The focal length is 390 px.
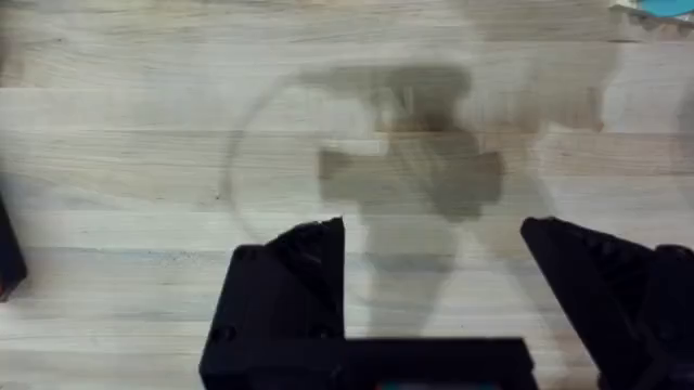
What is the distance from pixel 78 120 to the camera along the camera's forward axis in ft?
1.445

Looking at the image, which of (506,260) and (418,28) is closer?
(418,28)

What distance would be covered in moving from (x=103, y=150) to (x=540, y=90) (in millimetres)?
480

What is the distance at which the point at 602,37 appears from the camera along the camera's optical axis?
1.303ft

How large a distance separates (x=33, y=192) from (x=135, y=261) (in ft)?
0.460

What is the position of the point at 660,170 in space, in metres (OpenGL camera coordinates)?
(0.337, 0.030, -0.419)

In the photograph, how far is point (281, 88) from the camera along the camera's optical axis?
42.3cm

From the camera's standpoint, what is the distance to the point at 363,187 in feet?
1.441

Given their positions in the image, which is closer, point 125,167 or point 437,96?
point 437,96

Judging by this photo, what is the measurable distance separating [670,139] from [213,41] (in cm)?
49.1

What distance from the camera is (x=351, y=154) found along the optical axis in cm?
43.3

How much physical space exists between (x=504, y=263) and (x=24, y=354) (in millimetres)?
606

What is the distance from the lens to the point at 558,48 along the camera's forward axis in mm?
401

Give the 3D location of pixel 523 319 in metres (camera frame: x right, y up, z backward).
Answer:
(0.209, -0.140, -0.460)

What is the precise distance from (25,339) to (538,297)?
0.631 metres

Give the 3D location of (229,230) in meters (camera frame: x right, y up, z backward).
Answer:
(-0.133, -0.036, -0.457)

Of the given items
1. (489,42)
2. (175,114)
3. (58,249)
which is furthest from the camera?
(58,249)

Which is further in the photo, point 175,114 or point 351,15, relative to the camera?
point 175,114

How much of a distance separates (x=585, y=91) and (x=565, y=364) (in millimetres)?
314

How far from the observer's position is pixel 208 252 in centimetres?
46.4

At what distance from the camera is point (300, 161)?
1.434 feet

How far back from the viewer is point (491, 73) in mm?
409

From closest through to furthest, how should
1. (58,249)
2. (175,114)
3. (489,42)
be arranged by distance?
(489,42)
(175,114)
(58,249)
